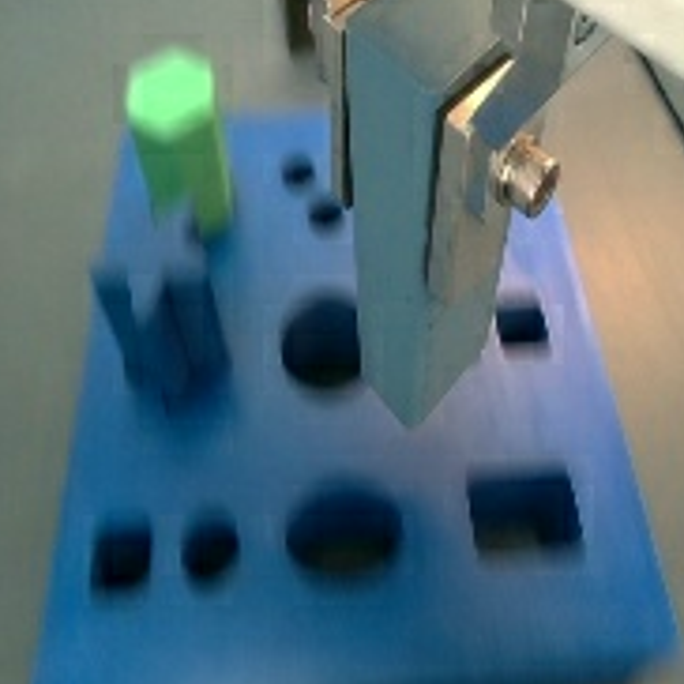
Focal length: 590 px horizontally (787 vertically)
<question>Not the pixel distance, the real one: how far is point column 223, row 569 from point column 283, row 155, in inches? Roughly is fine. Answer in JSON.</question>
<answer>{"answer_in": 6}</answer>
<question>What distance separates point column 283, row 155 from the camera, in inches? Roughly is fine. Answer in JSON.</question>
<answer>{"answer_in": 12}</answer>
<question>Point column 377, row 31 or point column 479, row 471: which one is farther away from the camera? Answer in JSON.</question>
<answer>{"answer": "point column 479, row 471"}</answer>
